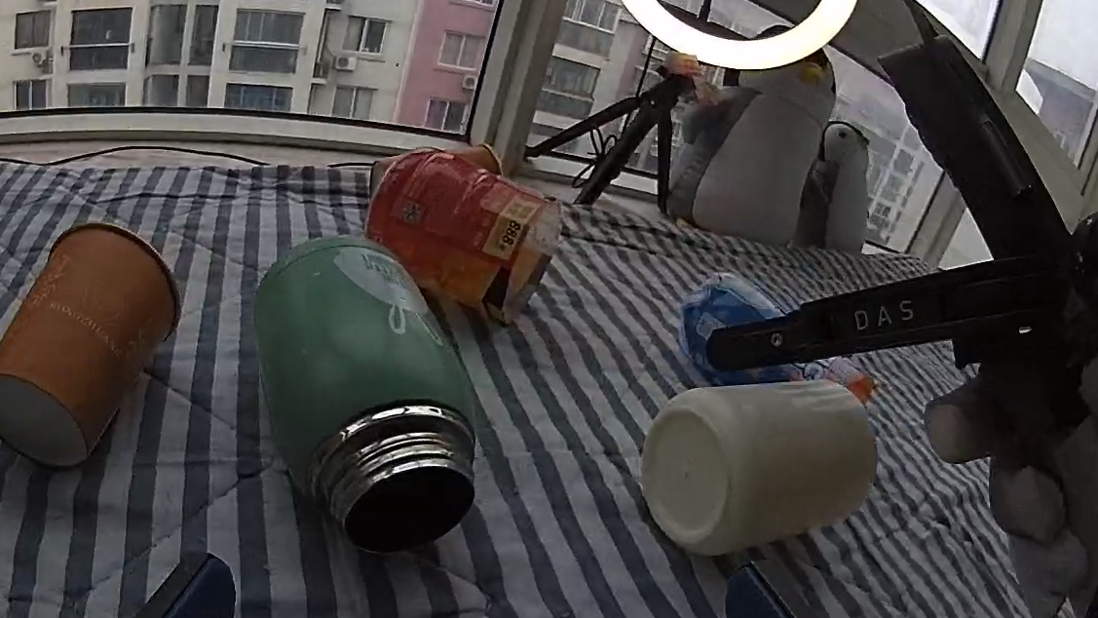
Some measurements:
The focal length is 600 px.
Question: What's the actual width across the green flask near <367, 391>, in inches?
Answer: Around 2.9 in

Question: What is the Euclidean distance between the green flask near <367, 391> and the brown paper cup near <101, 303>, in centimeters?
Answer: Around 12.0 cm

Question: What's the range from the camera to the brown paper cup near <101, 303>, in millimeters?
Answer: Around 203 mm

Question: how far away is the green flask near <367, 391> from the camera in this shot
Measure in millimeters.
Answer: Around 194 mm

